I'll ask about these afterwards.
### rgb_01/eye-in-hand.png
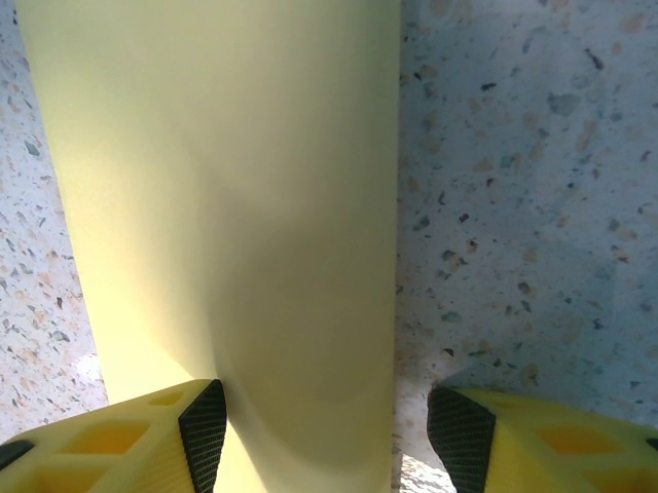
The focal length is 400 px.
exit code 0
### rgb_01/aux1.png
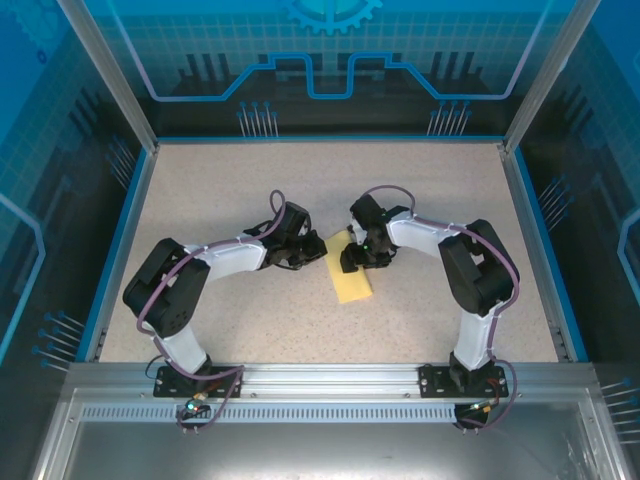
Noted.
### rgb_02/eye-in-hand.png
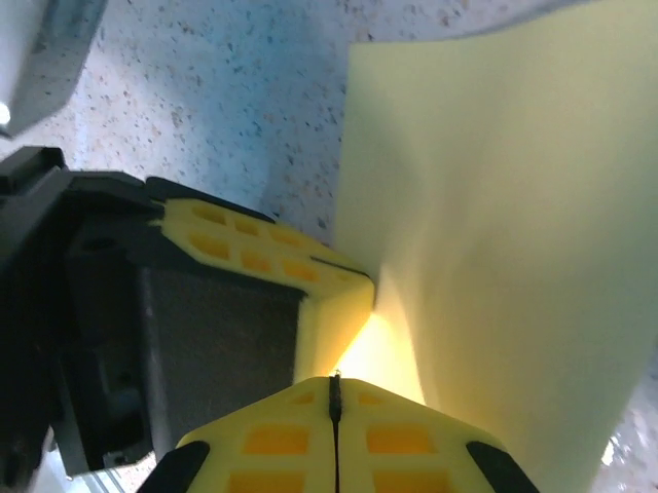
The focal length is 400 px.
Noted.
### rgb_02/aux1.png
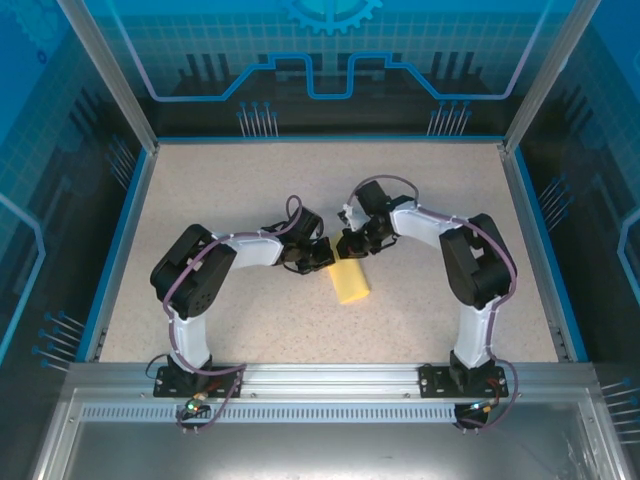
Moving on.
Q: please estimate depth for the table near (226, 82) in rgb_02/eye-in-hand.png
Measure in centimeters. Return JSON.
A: {"estimate_cm": 14.3}
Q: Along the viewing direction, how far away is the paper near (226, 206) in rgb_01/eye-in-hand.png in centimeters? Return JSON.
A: {"estimate_cm": 7.9}
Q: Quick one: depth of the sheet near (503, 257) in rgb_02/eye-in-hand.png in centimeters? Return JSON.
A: {"estimate_cm": 10.0}
